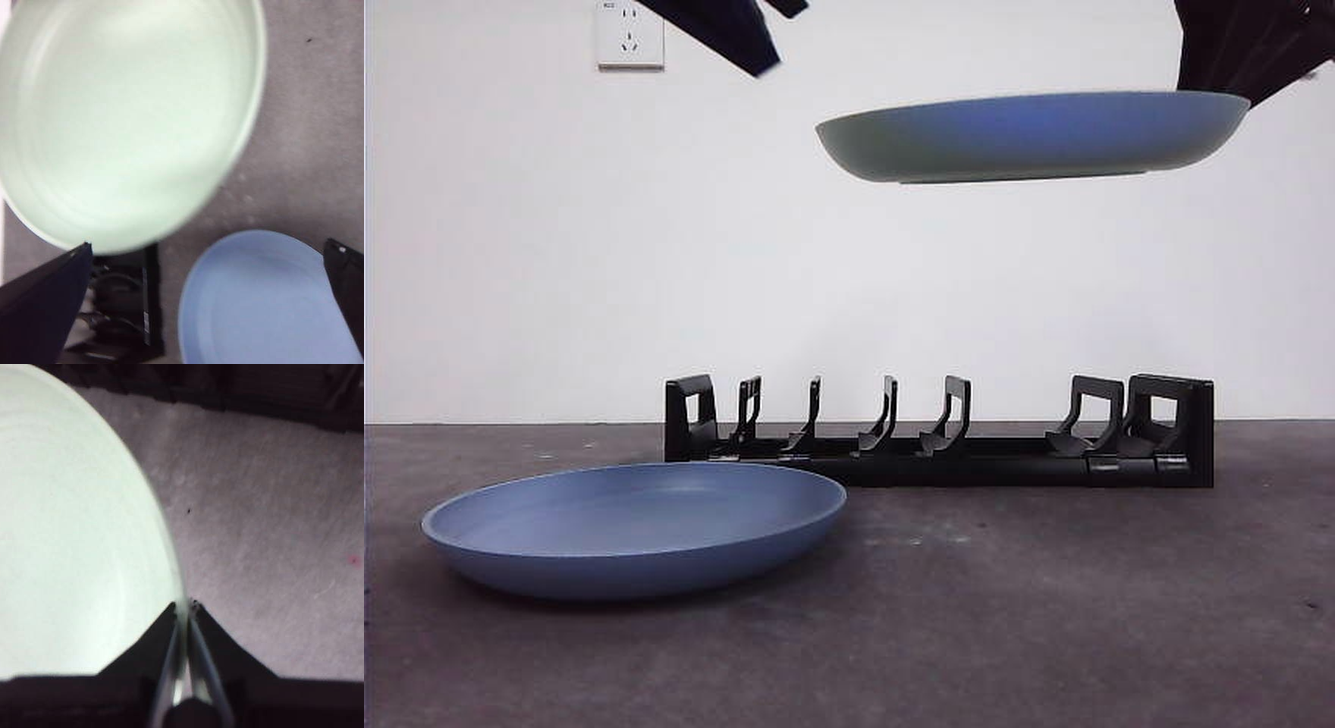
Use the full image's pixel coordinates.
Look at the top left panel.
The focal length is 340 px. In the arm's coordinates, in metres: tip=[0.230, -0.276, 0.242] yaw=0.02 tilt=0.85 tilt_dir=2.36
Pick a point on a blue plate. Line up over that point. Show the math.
Blue plate: pixel (263, 304)
Where the gripper would land: (211, 265)
Error right in the picture ≈ 0.033 m
Error up in the picture ≈ -0.008 m
Picture right, in the arm's axes = (cos(yaw), sin(yaw)) = (cos(0.02), sin(0.02)) = (1.000, 0.020)
Picture up, in the arm's axes = (-sin(yaw), cos(yaw)) = (-0.020, 1.000)
Move = error right × picture right + error up × picture up = 0.033 × (1.000, 0.020) + (-0.008) × (-0.020, 1.000) = (0.033, -0.007) m
New position = tip + move = (0.230, -0.276) + (0.033, -0.007) = (0.263, -0.283) m
Distance to move = √(0.033² + (-0.007)²) = 0.034 m
Lined up before moving (within 0.02 m)? 0.034 ≥ 0.02, so no
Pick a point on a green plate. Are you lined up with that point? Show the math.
Green plate: pixel (127, 114)
Where the gripper would land: (211, 265)
Error right in the picture ≈ -0.107 m
Error up in the picture ≈ 0.101 m
Picture right, in the arm's axes = (cos(yaw), sin(yaw)) = (cos(0.02), sin(0.02)) = (1.000, 0.020)
Picture up, in the arm's axes = (-sin(yaw), cos(yaw)) = (-0.020, 1.000)
Move = error right × picture right + error up × picture up = -0.107 × (1.000, 0.020) + 0.101 × (-0.020, 1.000) = (-0.109, 0.099) m
New position = tip + move = (0.230, -0.276) + (-0.109, 0.099) = (0.121, -0.177) m
Distance to move = √((-0.109)² + 0.099²) = 0.147 m
Lined up (within 0.02 m)? 0.147 ≥ 0.02, so no
